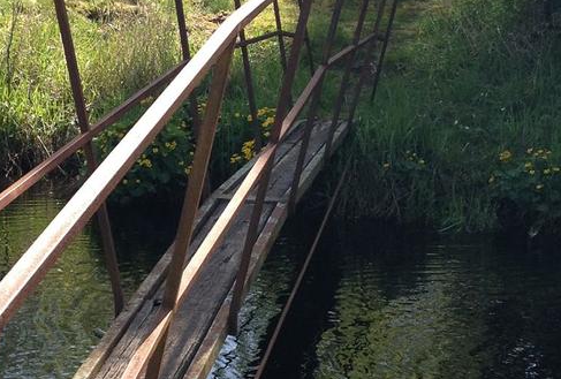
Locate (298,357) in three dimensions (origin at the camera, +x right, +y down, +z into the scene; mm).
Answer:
(92, 832, 5539)

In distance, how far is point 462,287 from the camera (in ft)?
21.7

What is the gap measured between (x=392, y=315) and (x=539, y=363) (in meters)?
0.93

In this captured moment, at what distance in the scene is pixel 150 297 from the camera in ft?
13.1

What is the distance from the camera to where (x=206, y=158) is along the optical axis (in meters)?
2.31

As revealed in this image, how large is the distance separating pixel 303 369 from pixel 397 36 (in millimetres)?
6738

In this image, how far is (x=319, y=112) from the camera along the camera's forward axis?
9065 mm

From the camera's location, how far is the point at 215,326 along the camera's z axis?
3.98m

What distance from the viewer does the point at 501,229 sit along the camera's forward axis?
7.98 m

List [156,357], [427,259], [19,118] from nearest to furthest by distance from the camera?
[156,357], [427,259], [19,118]

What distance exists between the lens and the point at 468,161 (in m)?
8.20

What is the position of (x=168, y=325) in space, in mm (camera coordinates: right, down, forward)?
(-217, 264, 2162)

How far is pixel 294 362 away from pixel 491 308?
1.34m

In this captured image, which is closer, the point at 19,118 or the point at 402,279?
the point at 402,279

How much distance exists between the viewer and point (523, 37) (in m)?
10.1

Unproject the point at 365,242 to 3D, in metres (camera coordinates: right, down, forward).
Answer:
(0.58, 0.36, 7.67)

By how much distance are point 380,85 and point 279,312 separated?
3918 millimetres

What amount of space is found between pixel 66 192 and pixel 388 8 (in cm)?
512

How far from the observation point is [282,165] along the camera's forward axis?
6438 mm

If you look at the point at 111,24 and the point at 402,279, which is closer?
the point at 402,279

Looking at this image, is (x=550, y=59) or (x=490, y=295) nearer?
(x=490, y=295)

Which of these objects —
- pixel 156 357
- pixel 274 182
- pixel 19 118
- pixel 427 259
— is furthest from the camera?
pixel 19 118

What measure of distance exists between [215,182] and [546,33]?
348 cm
